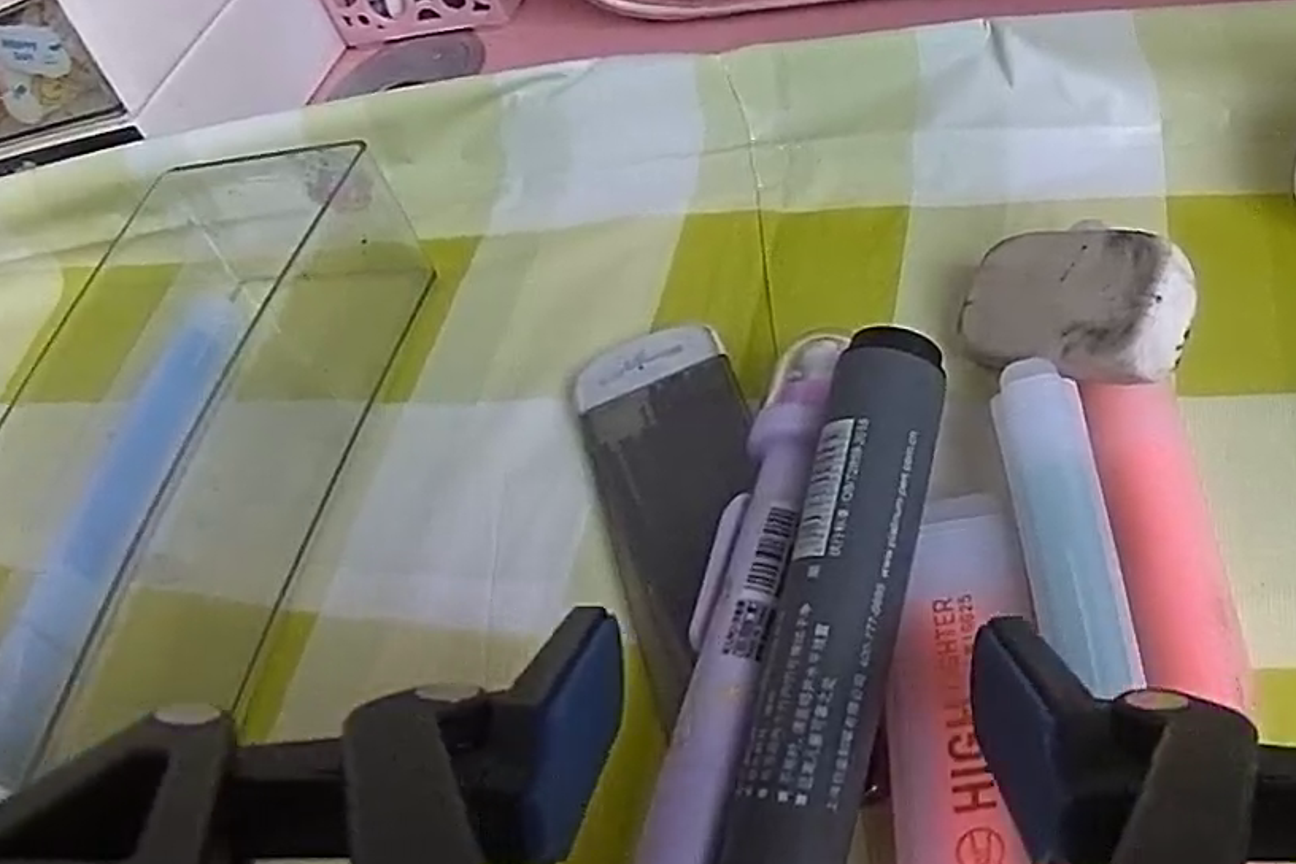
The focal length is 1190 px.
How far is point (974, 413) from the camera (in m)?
0.220
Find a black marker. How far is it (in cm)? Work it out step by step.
Location: (821, 685)
Edges: (767, 641), (886, 669)
Size in pixels = √((886 − 767)² + (669 − 641)²) = 122 px
Physical size ≈ 1.8 cm
Depth = focal length × physical size ÷ size in pixels = 1190 × 1.8 ÷ 122 = 17.6 cm
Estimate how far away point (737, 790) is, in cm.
16.3
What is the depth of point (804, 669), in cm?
16.7
